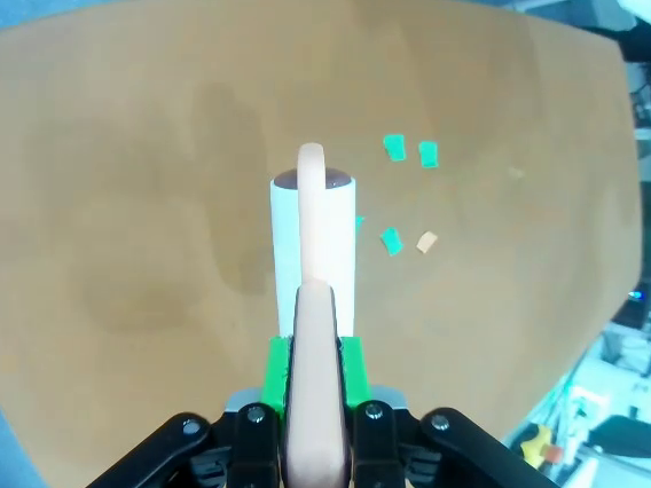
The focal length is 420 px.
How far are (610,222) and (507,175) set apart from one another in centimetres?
40.0

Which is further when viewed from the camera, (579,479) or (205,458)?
(579,479)

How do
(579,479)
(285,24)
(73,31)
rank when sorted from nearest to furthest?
(73,31)
(285,24)
(579,479)

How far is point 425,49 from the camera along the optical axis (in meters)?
0.381

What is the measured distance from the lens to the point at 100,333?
9.80 inches

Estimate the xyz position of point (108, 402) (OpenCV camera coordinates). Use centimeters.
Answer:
(-15.4, 11.3, 25.3)

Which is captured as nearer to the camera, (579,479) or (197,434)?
(197,434)

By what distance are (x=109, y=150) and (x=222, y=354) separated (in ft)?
0.552

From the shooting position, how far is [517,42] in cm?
47.0

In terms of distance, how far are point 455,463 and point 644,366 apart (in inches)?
111.58

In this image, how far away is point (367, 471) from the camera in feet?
0.260

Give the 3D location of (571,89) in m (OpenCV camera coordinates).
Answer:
(0.398, -0.249, 0.558)

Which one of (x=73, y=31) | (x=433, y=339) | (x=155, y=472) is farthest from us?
(x=433, y=339)

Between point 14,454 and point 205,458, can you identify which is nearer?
point 205,458

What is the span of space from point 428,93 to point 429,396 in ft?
1.048

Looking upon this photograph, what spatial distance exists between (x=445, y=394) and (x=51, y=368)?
0.396 metres

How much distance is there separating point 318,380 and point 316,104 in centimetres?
25.9

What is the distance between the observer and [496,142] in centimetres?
45.1

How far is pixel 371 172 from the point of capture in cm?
35.7

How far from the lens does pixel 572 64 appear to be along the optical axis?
0.563 m

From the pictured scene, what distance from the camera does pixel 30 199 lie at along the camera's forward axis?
217mm

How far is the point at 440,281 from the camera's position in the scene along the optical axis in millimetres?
416

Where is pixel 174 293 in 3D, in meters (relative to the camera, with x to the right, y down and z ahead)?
(-0.105, 0.035, 0.276)
